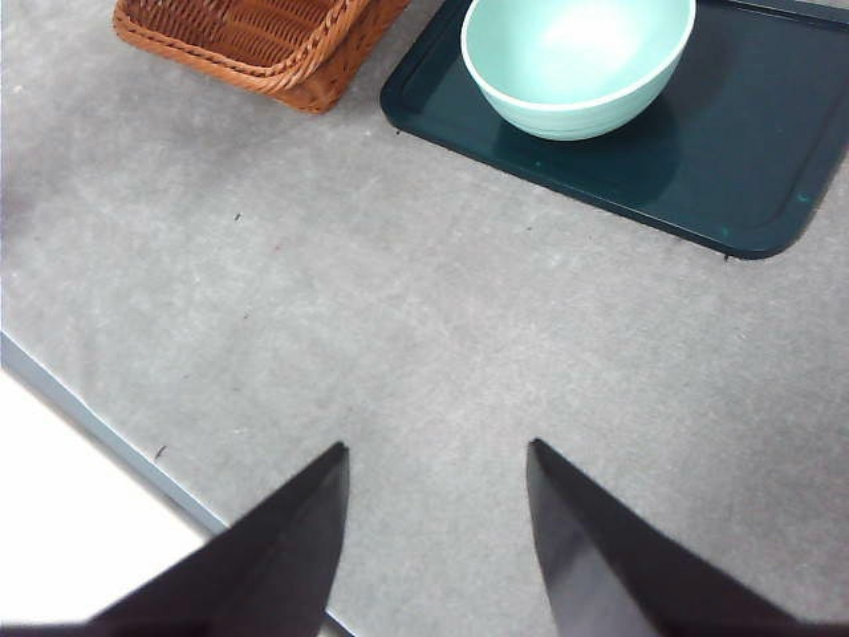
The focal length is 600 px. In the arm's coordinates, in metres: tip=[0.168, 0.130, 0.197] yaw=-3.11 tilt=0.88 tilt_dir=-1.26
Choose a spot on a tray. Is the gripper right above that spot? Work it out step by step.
Tray: at (743, 161)
Going straight down, the gripper lands at: (553, 550)
Offset right in the picture ≈ 0.116 m
Offset up in the picture ≈ 0.191 m
Picture right, in the arm's axes = (cos(yaw), sin(yaw)) = (cos(-3.11), sin(-3.11)) = (-1.000, -0.032)
Picture up, in the arm's axes = (-sin(yaw), cos(yaw)) = (0.032, -1.000)
Move = offset right * picture right + offset up * picture up = 0.116 * (-1.000, -0.032) + 0.191 * (0.032, -1.000) = (-0.110, -0.195) m
Goal = tip + move = (0.168, 0.130) + (-0.110, -0.195) = (0.058, -0.065) m
Distance to move = sqrt((-0.110)^2 + (-0.195)^2) = 0.224 m
Lined up (within 0.02 m)? 0.224 >= 0.02, so no
